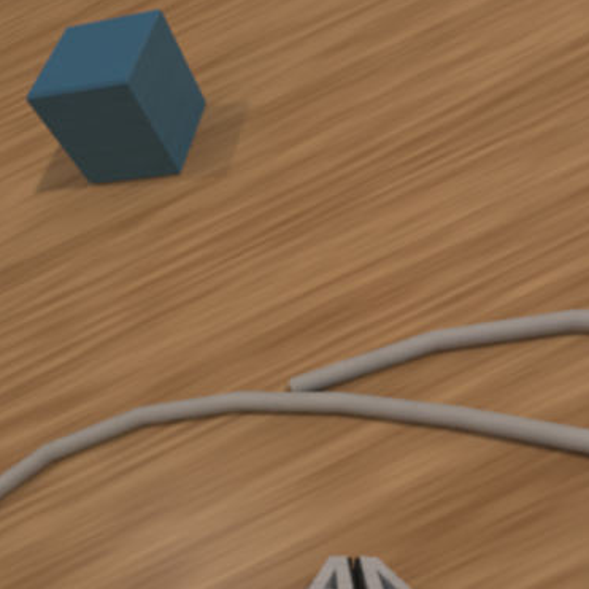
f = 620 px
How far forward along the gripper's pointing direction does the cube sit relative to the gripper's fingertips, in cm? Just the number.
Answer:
9.8
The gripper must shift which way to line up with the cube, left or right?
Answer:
left
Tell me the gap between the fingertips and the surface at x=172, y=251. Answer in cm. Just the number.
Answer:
15.1
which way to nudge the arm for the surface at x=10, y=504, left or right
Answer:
left
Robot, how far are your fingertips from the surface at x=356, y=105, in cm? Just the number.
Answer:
19.4
